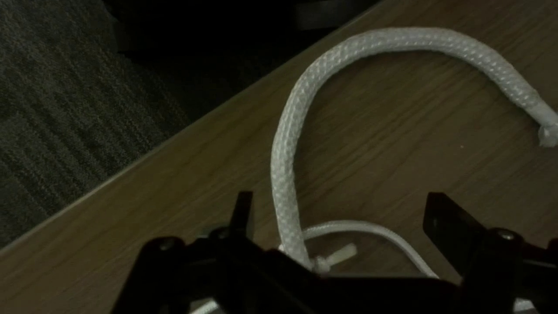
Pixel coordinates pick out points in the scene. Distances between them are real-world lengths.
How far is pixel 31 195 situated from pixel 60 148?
14.4cm

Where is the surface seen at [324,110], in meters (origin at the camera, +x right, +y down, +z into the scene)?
(0.029, -0.031, 0.205)

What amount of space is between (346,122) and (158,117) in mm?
758

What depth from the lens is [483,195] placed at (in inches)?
9.01

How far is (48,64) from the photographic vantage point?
806 mm

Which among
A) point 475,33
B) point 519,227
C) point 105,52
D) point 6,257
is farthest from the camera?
point 105,52

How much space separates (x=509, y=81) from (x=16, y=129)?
1.016 m

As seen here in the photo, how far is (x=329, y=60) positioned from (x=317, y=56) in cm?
1.1

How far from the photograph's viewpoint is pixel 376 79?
0.680 feet

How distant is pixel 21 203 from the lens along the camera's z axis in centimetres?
83.1

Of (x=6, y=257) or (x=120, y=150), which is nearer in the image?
(x=6, y=257)

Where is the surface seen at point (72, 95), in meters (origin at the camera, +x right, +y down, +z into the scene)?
(-0.534, -0.162, 0.823)

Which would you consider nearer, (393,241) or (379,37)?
(379,37)

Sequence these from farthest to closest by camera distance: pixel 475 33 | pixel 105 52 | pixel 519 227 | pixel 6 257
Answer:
pixel 105 52, pixel 519 227, pixel 475 33, pixel 6 257

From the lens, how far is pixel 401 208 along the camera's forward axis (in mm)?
220

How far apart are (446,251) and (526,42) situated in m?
0.175

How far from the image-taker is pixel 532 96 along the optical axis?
0.210 meters

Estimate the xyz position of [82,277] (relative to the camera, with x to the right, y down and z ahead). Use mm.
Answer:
(-120, 72, 194)

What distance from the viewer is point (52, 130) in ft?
2.705

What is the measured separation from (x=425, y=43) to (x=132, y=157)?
32.64 inches

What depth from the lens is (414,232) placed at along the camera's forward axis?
8.79 inches

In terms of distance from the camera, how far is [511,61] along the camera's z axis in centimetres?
22.1

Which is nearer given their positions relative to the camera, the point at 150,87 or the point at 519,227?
the point at 519,227
